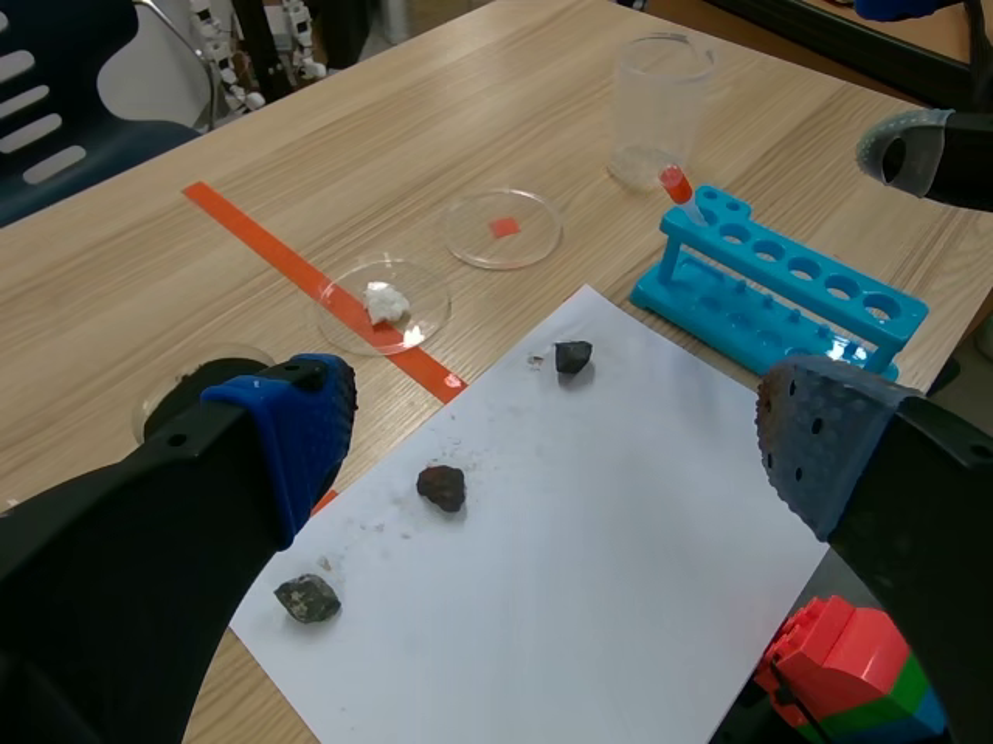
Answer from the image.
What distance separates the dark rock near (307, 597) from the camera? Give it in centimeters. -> The dark rock near (307, 597) lies at roughly 28.1 centimeters from the camera.
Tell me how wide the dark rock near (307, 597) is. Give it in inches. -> The span of the dark rock near (307, 597) from edge to edge is 1.1 inches.
